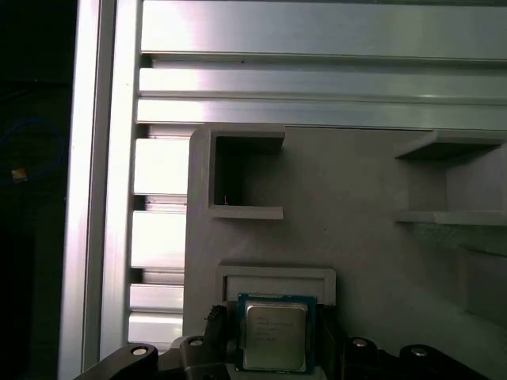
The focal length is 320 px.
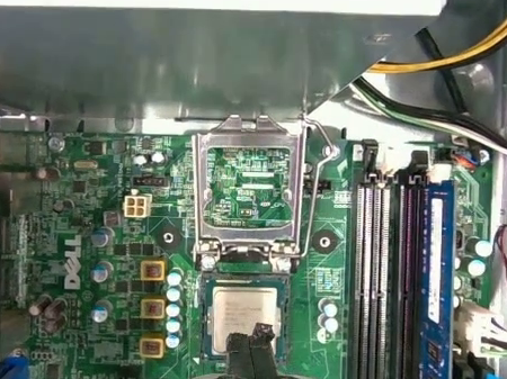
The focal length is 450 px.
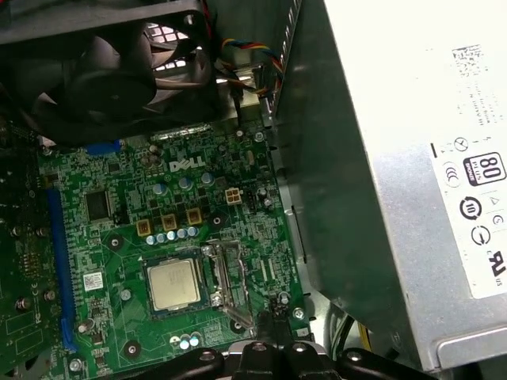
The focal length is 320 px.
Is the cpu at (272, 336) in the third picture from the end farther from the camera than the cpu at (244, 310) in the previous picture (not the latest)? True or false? false
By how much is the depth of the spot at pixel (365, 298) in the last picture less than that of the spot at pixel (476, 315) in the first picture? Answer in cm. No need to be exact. 4
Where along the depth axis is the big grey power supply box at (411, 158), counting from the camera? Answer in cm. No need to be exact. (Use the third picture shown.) 9
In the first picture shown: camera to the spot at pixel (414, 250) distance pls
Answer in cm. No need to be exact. 16
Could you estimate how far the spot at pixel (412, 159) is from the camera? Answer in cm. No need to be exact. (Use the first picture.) 16
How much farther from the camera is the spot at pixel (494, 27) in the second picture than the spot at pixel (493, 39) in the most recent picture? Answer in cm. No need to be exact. 13
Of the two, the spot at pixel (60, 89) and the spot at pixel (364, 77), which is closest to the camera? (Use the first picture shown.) spot at pixel (364, 77)
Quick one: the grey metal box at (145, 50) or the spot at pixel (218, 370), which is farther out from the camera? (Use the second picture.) spot at pixel (218, 370)
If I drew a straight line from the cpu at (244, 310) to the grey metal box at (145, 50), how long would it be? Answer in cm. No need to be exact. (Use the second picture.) 14
